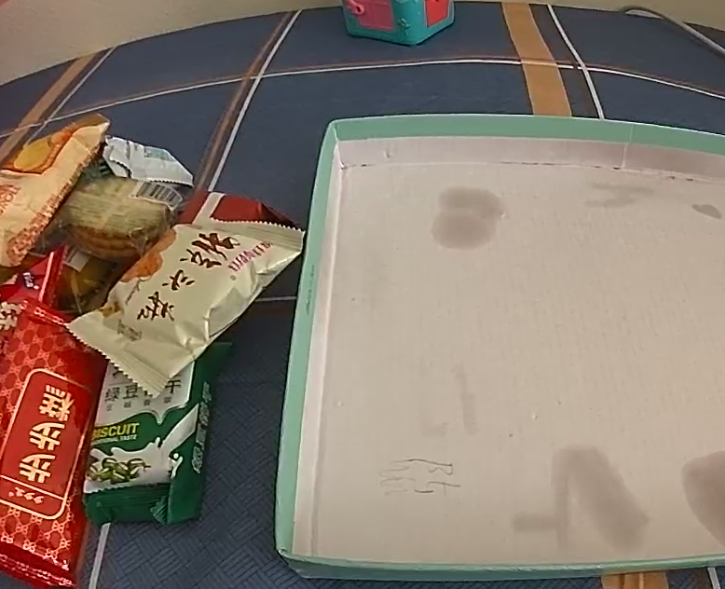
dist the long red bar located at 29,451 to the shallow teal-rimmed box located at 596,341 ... 0.238 meters
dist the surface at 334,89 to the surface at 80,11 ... 0.352 meters
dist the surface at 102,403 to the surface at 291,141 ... 0.205 meters
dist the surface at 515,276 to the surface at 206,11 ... 0.453 meters
